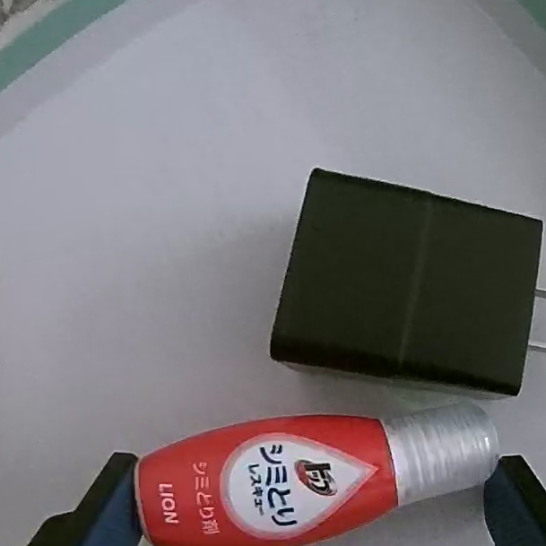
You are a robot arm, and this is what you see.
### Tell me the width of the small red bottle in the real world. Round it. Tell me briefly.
1 inch

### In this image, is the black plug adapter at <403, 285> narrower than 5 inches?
yes

